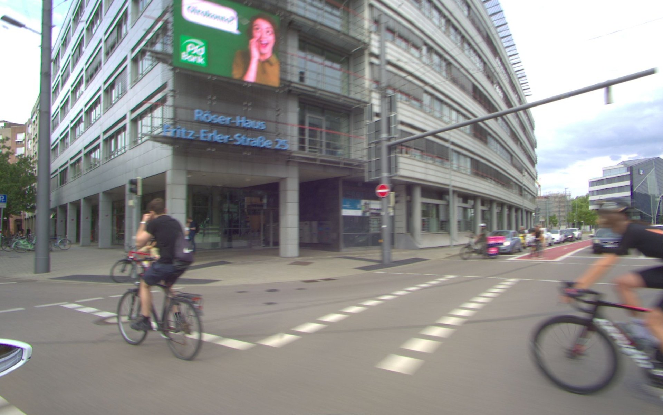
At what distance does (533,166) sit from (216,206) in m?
63.9

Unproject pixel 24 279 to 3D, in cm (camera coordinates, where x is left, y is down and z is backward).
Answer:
(1013, 207, -1118)

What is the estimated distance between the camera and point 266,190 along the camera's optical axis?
22213 millimetres

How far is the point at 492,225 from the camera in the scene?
3642cm

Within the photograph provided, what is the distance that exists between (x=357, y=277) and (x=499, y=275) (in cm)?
480

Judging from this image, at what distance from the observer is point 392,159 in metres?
16.2

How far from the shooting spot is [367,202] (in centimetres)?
2183

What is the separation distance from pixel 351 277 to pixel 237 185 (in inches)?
418

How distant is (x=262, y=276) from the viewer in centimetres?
1189

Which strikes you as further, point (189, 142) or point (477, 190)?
point (477, 190)

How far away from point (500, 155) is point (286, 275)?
3392cm

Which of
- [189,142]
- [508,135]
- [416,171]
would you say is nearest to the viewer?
[189,142]

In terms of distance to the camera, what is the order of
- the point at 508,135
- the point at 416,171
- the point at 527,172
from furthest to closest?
the point at 527,172
the point at 508,135
the point at 416,171

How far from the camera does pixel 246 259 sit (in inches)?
639

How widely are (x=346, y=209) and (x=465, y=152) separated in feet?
43.0

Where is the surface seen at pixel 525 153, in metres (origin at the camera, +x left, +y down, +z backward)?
(-30.53, -9.17, -53.53)

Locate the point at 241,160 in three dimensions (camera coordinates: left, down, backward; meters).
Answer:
(4.27, -2.39, -15.93)

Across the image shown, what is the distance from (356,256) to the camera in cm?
1823

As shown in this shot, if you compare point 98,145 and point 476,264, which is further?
point 98,145

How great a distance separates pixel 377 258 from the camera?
17.8 meters

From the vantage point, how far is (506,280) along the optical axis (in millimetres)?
10452

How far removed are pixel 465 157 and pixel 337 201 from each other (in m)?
13.8

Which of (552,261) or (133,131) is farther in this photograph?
(133,131)
